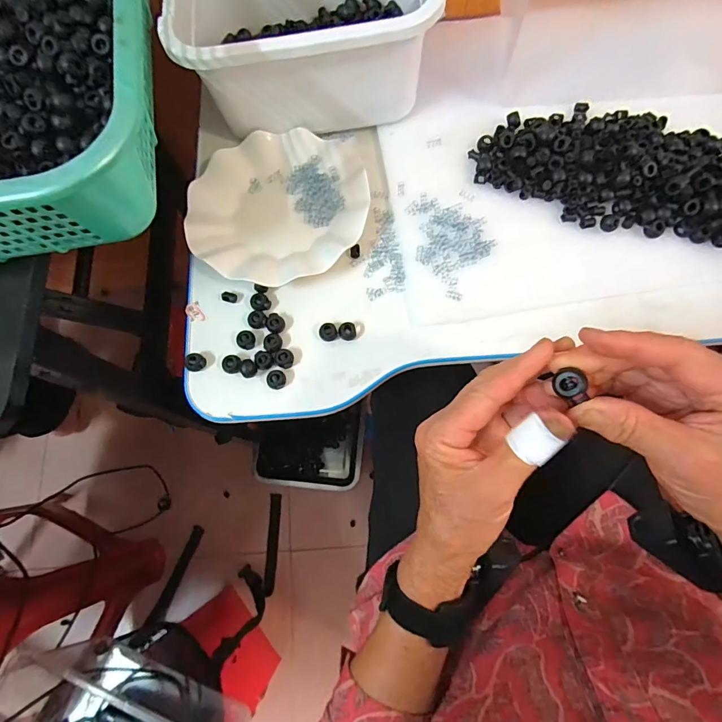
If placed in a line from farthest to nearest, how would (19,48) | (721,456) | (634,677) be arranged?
(19,48) → (634,677) → (721,456)

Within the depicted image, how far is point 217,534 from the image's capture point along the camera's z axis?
3.181ft

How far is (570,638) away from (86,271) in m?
0.59

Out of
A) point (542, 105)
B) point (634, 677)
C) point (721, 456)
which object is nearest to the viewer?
point (721, 456)

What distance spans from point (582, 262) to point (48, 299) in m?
0.56

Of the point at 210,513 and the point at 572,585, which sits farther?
the point at 210,513

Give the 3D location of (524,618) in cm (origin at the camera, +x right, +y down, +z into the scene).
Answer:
(12.3, 19.3, 31.2)

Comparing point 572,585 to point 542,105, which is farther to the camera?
point 542,105

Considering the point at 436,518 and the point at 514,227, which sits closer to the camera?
the point at 436,518

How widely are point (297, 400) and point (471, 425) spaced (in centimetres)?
19.1

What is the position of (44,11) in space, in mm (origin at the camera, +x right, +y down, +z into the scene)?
(-259, -286, 340)

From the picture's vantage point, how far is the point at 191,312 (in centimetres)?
41.6

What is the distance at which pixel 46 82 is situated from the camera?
1.103 ft

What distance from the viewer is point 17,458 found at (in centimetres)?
102.4

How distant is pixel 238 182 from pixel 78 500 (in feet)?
3.21

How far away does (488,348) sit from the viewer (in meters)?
0.40

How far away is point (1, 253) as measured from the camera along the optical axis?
1.000ft

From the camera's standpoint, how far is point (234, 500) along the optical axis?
38.66 inches

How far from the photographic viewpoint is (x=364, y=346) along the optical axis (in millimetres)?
404

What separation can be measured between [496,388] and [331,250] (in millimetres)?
238

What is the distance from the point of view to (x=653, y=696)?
24.1cm

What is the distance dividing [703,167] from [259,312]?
1.521 ft

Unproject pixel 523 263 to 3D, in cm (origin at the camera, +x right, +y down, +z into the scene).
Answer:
(16.2, -9.7, 41.5)
